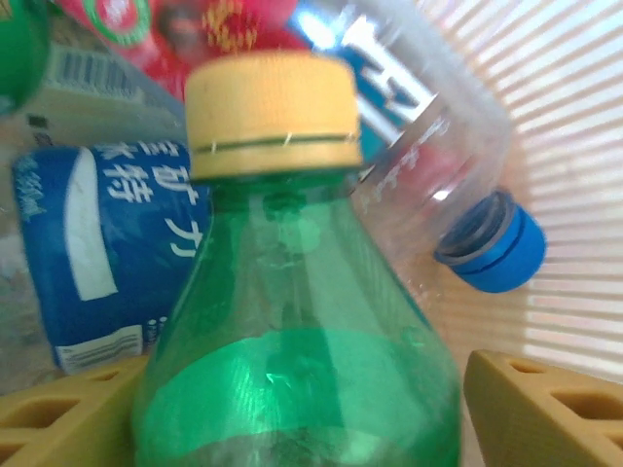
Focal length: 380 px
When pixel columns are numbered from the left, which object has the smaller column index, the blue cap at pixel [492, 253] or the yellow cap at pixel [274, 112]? the yellow cap
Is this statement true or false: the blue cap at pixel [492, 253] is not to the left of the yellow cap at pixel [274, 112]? true
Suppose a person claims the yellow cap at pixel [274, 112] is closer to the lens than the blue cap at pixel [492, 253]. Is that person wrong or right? right
